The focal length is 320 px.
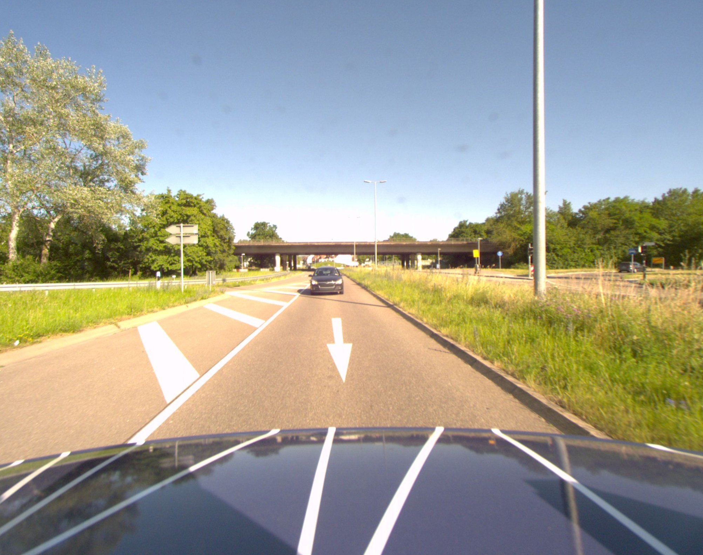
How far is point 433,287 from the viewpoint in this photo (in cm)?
1236

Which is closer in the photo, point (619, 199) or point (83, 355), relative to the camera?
point (83, 355)

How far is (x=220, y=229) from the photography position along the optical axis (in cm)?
3796

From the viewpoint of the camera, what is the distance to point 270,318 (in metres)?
9.88

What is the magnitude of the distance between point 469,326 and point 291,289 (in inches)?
662

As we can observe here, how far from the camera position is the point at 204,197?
38.1 m

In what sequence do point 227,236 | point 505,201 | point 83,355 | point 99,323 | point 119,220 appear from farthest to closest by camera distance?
point 505,201, point 227,236, point 119,220, point 99,323, point 83,355

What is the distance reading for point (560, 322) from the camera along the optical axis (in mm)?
5801

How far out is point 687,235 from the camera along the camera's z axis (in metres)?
61.8

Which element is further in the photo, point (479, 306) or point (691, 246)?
point (691, 246)

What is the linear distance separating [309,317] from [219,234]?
35.4m

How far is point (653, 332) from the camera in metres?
4.84

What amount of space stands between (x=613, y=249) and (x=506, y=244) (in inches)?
680

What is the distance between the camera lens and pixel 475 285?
38.4 feet

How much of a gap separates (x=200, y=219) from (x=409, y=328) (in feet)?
112

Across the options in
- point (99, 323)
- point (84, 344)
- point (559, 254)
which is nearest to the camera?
point (84, 344)

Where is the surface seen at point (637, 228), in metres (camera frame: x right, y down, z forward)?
(52.87, -9.24, 62.61)

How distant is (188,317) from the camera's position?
10484mm

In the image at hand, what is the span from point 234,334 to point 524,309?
657 cm

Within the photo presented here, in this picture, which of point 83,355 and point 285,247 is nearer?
point 83,355

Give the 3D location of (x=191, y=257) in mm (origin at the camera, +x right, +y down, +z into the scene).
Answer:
(-18357, -2336, 34910)

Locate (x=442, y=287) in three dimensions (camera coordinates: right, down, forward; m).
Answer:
(3.33, 0.37, 12.16)

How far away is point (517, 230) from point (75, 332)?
72.2m
